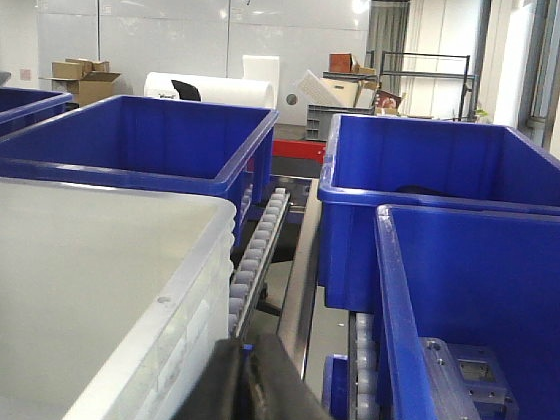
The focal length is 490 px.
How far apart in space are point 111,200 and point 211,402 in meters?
0.354

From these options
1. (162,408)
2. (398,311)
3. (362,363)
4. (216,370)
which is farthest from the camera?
(362,363)

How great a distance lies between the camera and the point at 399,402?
10.91 inches

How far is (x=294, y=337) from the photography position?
0.582 m

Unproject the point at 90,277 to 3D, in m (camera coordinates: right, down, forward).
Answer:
(-0.165, 0.059, 0.441)

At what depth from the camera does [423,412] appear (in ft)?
0.880

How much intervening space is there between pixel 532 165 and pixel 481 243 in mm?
365

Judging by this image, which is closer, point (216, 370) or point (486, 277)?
point (216, 370)

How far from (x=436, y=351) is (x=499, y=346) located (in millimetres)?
86

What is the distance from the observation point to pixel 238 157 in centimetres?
65.9

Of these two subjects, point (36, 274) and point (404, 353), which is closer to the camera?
point (404, 353)

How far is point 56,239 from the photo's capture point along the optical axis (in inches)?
17.04

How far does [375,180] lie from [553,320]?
551 millimetres

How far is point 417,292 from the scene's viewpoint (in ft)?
1.945

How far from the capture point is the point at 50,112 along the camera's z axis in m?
1.052

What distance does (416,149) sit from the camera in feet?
3.470

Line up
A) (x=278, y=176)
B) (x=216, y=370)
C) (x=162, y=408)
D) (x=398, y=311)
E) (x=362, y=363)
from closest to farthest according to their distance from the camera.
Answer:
(x=216, y=370)
(x=162, y=408)
(x=398, y=311)
(x=362, y=363)
(x=278, y=176)

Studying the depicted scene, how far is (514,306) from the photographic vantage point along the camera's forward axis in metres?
0.582

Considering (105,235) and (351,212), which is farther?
(351,212)

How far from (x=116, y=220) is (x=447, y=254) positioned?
1.198ft

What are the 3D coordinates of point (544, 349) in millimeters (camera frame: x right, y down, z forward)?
(307, 162, 583)

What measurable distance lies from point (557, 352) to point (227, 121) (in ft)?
2.484

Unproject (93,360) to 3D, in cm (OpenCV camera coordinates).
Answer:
(-17.2, 13.9, 46.9)
